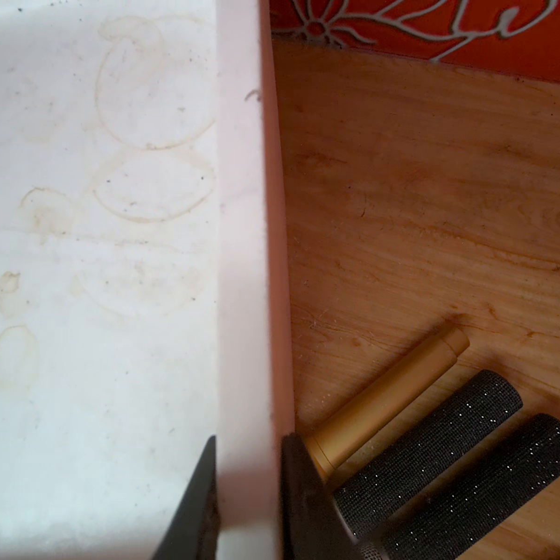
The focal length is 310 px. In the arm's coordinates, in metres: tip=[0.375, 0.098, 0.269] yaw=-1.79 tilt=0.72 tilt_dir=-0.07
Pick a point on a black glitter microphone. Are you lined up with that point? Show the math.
Black glitter microphone: at (486, 401)
Where the gripper would land if it went straight down: (257, 454)
Offset right in the picture ≈ 0.182 m
Offset up in the picture ≈ -0.008 m, after correcting for the viewing angle (in raw pixels, the point is above the landing spot)
Picture right, in the arm's axes = (cos(yaw), sin(yaw)) = (cos(-1.79), sin(-1.79)) = (-0.217, -0.976)
Picture up, in the arm's axes = (-sin(yaw), cos(yaw)) = (0.976, -0.217)
Move = offset right * picture right + offset up * picture up = 0.182 * (-0.217, -0.976) + (-0.008) * (0.976, -0.217) = (-0.047, -0.176) m
Target = tip + move = (0.375, 0.098) + (-0.047, -0.176) = (0.328, -0.078) m
Length of the move = sqrt((-0.047)^2 + (-0.176)^2) = 0.182 m
Lined up (within 0.02 m)? 0.182 >= 0.02, so no
